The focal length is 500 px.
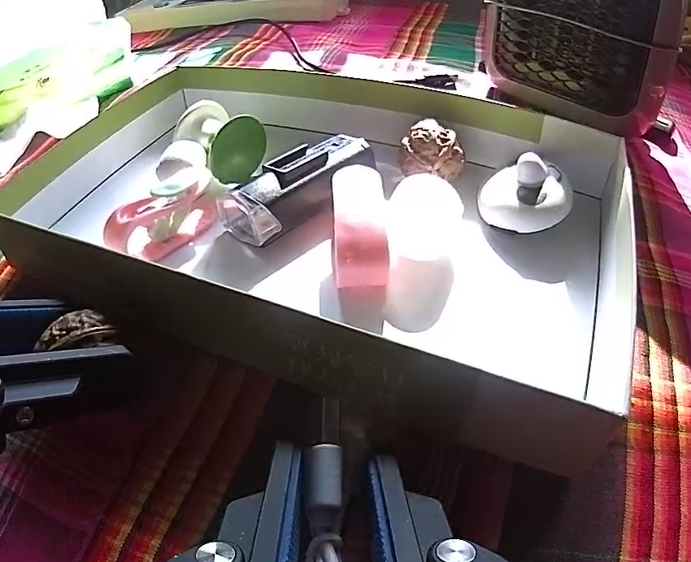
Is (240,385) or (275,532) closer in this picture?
(275,532)

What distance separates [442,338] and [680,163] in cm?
21.8

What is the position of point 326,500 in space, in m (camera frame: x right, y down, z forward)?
(-0.004, 0.047, 0.101)

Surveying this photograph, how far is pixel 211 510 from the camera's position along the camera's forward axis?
0.122 metres

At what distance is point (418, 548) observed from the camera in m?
0.076

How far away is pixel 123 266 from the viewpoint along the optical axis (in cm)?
14.2

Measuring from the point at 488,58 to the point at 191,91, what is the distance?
18.1cm

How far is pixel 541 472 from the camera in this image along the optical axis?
4.98 inches

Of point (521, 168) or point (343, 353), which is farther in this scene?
point (521, 168)

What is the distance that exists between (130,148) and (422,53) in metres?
0.234

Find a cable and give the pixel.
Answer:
(328, 518)

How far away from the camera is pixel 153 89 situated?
250mm

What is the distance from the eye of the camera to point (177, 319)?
15.0 centimetres

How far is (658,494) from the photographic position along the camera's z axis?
0.118 m

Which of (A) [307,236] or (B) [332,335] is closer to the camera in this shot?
(B) [332,335]

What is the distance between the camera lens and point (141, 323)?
16.5cm

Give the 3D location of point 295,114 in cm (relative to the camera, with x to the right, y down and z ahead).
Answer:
(-2.6, -8.8, 25.3)

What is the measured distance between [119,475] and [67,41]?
0.349m
